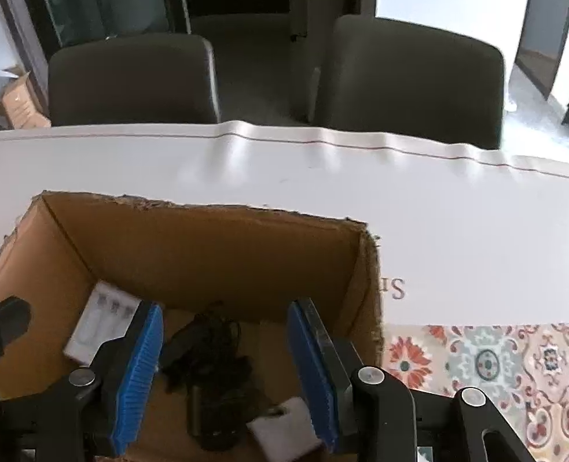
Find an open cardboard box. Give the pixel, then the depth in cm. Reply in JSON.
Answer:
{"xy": [195, 236], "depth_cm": 22.1}

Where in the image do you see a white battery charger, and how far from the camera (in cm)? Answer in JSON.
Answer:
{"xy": [101, 321], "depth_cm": 27.0}

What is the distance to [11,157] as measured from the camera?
0.493 metres

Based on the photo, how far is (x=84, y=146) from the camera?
50.0 centimetres

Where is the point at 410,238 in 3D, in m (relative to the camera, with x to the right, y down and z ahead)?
(0.143, 0.009, 0.389)

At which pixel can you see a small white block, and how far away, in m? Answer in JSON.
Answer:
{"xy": [288, 438], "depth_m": 0.231}

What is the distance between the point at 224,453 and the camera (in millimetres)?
240

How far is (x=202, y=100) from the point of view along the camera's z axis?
0.536m

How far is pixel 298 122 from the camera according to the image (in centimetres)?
170.4

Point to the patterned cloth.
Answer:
[537, 374]

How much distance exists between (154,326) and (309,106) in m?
1.667

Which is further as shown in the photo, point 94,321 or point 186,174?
point 186,174

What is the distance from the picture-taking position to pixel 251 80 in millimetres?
1985

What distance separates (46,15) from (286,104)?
1299 mm

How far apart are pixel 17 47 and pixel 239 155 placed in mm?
1550

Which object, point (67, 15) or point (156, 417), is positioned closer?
point (156, 417)

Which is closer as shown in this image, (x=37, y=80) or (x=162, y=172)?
(x=162, y=172)

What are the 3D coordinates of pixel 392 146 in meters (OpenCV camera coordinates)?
(0.158, -0.119, 0.487)

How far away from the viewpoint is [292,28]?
1356 millimetres

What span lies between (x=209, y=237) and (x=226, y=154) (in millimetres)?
279

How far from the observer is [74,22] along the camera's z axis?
47.40 inches
